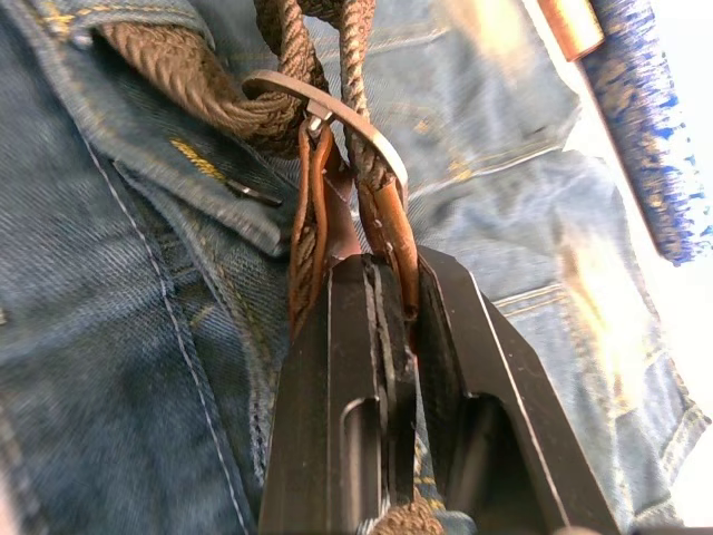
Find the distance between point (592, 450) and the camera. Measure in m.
It's 0.253 m away.
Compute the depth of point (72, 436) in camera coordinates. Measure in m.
Roughly 0.087 m.
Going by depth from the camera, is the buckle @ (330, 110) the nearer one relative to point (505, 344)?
no
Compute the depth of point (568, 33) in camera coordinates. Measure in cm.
It's 48.7 cm away.
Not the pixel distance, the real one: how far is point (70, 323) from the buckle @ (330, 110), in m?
I get 0.070 m.
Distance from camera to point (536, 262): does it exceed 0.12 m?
yes
